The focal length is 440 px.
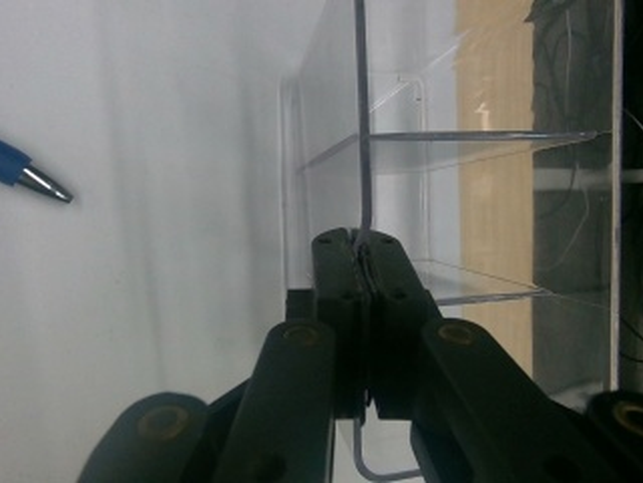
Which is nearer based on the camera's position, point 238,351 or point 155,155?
point 155,155

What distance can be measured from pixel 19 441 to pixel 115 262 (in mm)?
67

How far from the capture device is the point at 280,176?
7.33 inches

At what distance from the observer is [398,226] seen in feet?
0.726

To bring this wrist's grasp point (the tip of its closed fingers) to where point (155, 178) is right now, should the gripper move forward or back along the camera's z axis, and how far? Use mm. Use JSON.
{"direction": "forward", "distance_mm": 49}

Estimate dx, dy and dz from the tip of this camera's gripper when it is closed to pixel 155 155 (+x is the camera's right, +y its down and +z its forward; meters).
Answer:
(-0.068, -0.038, 0.048)

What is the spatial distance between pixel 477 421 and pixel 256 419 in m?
0.027

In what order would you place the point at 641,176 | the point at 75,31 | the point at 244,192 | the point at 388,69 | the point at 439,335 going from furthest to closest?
the point at 641,176
the point at 388,69
the point at 244,192
the point at 75,31
the point at 439,335

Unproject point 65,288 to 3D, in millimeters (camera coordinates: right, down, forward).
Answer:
(-89, 16, 148)

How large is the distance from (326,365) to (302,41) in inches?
6.37

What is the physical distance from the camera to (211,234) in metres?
0.174

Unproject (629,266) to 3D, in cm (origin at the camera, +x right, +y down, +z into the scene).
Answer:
(110.7, 9.0, 158.1)

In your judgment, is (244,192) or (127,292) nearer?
(127,292)

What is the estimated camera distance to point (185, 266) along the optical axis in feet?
0.556

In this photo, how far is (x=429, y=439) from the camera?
0.068 meters

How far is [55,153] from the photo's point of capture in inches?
5.66

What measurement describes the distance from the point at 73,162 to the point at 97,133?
0.013m

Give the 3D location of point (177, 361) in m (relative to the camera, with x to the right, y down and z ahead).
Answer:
(-0.056, 0.047, 0.170)

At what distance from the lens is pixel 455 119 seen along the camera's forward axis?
0.228m

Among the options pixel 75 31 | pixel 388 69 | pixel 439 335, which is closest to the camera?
pixel 439 335

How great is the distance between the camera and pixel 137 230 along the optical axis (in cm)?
15.9

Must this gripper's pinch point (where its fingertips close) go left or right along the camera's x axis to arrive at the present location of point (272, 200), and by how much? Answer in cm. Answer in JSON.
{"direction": "left", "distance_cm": 2.7}

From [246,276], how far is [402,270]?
105 millimetres

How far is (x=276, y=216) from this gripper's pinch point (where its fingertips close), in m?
0.081

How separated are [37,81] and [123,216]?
5.1 cm

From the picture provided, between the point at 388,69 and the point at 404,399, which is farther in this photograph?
the point at 388,69

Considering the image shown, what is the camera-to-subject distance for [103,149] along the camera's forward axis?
0.496ft
